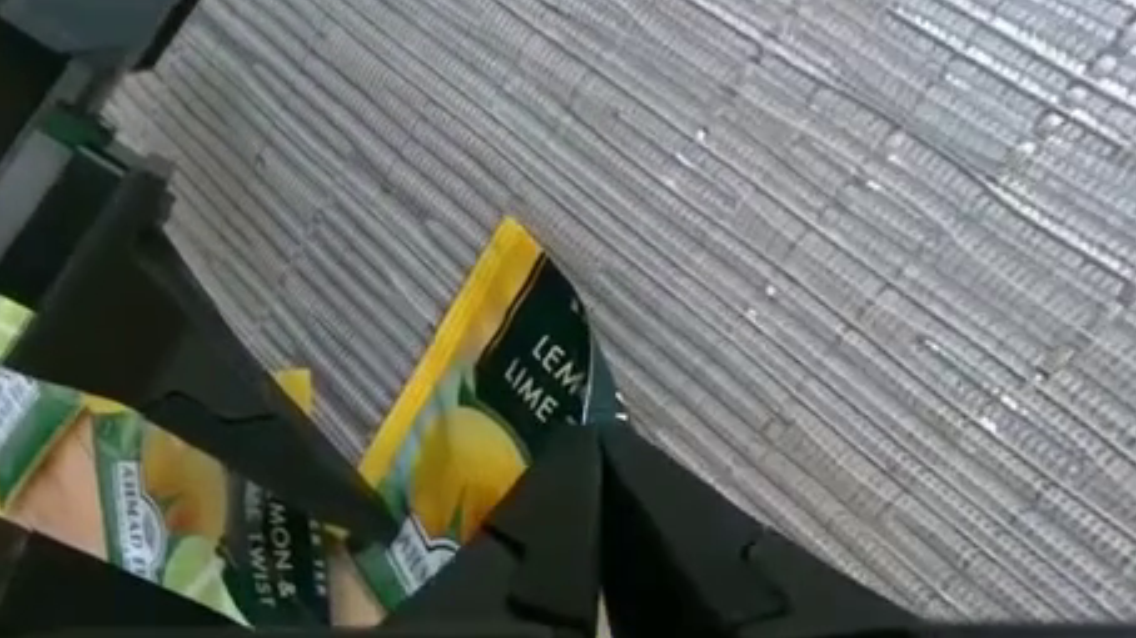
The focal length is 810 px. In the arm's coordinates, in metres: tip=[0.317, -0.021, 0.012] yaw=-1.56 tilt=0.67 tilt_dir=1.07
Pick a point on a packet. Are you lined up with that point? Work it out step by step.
Packet: pixel (511, 429)
Spot straight below the gripper: (668, 433)
Offset right in the image ≈ -0.028 m
Offset up in the image ≈ -0.003 m
Image right, in the arm's axes = (cos(yaw), sin(yaw)) = (cos(-1.56), sin(-1.56)) = (0.011, -1.000)
Image up, in the arm's axes = (-sin(yaw), cos(yaw)) = (1.000, 0.011)
Move = offset right × image right + offset up × image up = -0.028 × (0.011, -1.000) + (-0.003) × (1.000, 0.011) = (-0.003, 0.028) m
Target = tip + move = (0.317, -0.021) + (-0.003, 0.028) = (0.314, 0.007) m
Length of the move = √((-0.003)² + 0.028²) = 0.028 m
Lined up (within 0.02 m)? 0.028 ≥ 0.02, so no
